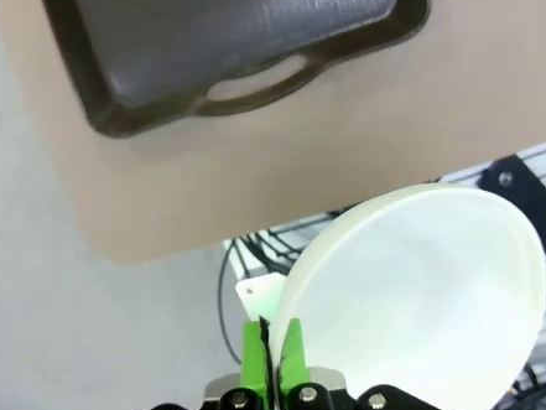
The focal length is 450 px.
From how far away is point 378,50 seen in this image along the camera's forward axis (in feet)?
1.016

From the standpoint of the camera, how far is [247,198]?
0.375m

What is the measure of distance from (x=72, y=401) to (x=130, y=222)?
41.33 inches

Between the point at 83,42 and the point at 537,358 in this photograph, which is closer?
the point at 83,42

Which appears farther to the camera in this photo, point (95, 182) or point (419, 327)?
point (95, 182)

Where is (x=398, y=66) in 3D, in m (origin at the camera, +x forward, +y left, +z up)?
(0.338, -0.101, 0.109)

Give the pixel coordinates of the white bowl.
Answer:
(425, 294)

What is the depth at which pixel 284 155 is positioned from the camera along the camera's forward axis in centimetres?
36.1

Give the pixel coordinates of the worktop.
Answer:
(498,71)

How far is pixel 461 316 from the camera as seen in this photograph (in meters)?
0.168

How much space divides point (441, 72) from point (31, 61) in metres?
0.345

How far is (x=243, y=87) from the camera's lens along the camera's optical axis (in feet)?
1.072

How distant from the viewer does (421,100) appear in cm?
34.9

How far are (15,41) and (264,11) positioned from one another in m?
0.216

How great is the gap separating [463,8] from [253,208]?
0.806ft

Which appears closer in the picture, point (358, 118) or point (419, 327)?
point (419, 327)

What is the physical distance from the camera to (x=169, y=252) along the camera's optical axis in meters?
0.390

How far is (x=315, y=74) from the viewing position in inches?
12.48

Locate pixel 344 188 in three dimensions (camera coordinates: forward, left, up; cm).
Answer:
(37.4, -6.0, 1.3)
